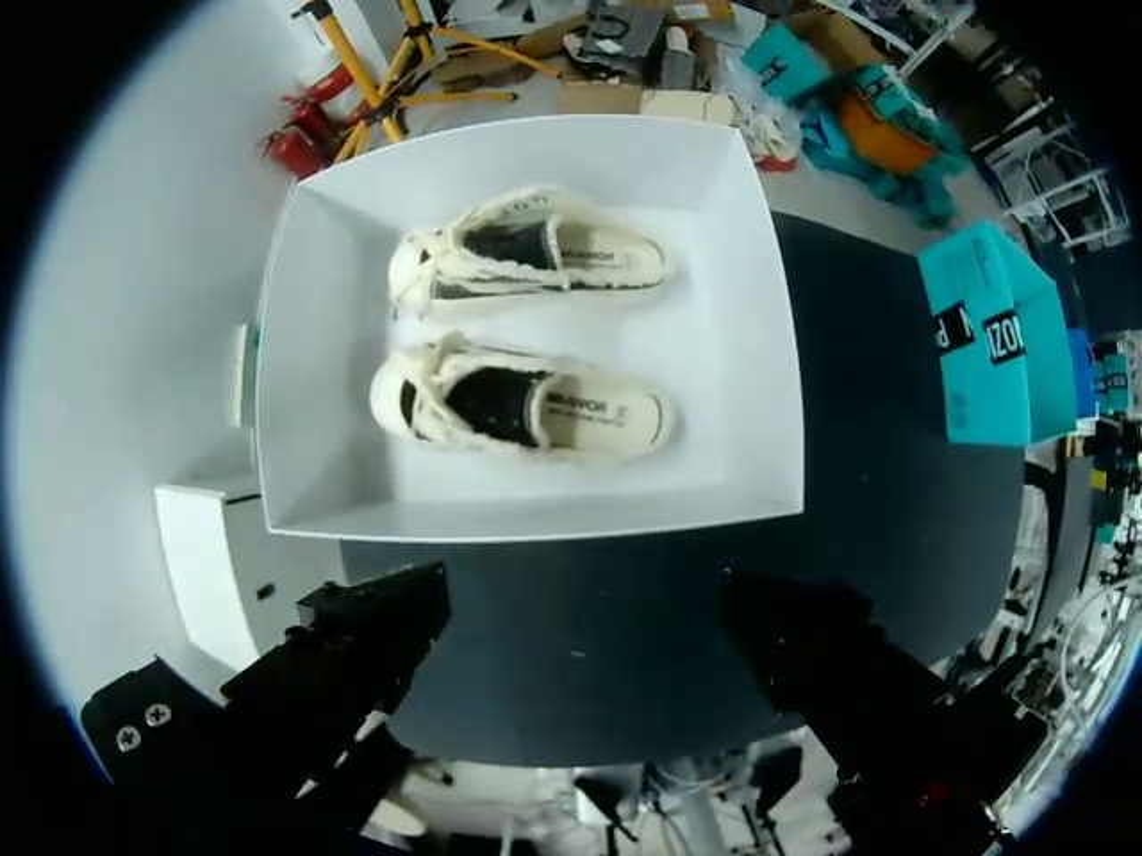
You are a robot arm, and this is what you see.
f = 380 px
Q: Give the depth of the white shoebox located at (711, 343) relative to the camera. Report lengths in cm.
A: about 34.4 cm
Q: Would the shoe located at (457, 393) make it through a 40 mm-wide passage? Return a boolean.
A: false
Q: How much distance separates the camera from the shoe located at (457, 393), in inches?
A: about 11.2 in
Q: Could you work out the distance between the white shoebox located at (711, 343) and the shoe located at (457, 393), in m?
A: about 0.237 m
